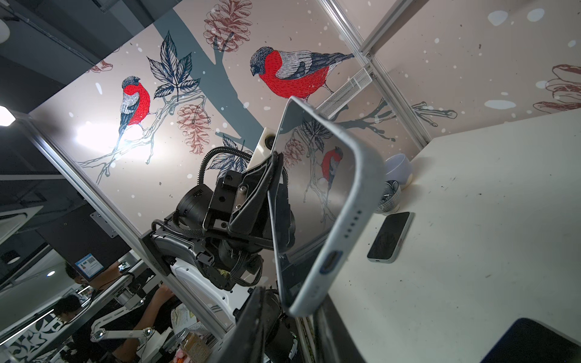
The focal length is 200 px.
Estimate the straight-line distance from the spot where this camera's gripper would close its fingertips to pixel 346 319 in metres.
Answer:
0.407

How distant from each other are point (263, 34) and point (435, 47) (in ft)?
1.832

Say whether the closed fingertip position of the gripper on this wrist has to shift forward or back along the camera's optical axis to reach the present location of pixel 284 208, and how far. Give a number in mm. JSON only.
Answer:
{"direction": "forward", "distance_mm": 29}

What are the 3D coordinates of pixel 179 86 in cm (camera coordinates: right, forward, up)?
(-38.1, 70.8, 30.0)

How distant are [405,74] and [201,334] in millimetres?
1141

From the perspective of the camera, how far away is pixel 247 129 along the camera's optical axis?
2.441 ft

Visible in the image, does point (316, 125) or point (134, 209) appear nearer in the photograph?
point (316, 125)

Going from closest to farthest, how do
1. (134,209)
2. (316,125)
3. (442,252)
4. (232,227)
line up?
(316,125)
(232,227)
(442,252)
(134,209)

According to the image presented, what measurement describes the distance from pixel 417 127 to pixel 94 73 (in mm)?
1154

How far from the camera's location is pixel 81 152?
66.4 centimetres

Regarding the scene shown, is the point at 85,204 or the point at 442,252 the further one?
the point at 85,204

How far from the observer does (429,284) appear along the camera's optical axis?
13.97 inches

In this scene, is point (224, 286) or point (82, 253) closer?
point (224, 286)

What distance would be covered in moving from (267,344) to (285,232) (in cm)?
41.4

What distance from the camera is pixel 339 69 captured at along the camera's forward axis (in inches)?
31.03

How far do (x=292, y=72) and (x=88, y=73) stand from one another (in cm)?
67.8

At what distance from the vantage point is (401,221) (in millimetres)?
514

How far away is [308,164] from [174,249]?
383 mm

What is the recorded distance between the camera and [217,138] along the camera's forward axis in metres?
0.729

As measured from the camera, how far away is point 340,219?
62 mm

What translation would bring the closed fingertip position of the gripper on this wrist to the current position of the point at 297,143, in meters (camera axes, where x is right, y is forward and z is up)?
(0.006, 0.034, 0.071)

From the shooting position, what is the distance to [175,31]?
2.307 feet

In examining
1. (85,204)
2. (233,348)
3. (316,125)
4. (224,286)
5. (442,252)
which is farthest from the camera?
(85,204)

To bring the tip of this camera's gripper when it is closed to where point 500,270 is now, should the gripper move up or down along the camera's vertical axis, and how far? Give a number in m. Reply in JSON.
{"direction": "down", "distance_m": 0.076}

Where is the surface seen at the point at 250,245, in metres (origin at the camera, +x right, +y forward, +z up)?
(-0.042, 0.222, -0.069)

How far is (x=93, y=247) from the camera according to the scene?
28.80 inches

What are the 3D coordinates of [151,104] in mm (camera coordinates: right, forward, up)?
(-470, 695, 234)
